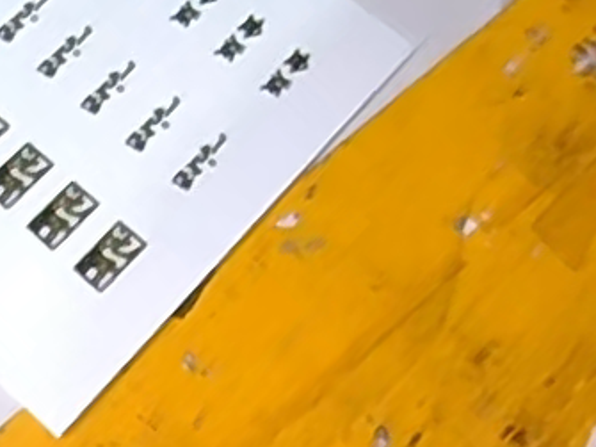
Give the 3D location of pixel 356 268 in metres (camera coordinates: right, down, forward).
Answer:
(0.016, 0.013, 0.304)

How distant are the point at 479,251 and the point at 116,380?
0.11 metres

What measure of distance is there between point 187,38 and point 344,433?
5.14 inches

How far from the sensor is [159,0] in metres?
0.33

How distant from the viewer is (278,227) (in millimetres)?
303

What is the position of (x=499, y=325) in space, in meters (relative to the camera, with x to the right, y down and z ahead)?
(0.056, 0.028, 0.305)

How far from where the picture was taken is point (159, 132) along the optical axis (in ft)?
1.02

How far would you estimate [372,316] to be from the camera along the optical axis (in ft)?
0.99

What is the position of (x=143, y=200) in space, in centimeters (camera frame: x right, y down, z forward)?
(-4.6, -0.7, 30.1)

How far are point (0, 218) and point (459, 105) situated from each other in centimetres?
14.4

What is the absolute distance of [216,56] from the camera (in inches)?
12.65

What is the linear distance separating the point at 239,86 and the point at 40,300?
9.1 centimetres

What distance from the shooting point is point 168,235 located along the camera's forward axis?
0.977 feet

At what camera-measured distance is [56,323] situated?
284 millimetres

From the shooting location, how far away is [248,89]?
0.32 m

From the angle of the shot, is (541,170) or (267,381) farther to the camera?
(541,170)

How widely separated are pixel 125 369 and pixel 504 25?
0.537 feet

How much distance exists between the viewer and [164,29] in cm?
32.3

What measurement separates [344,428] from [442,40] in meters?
0.13
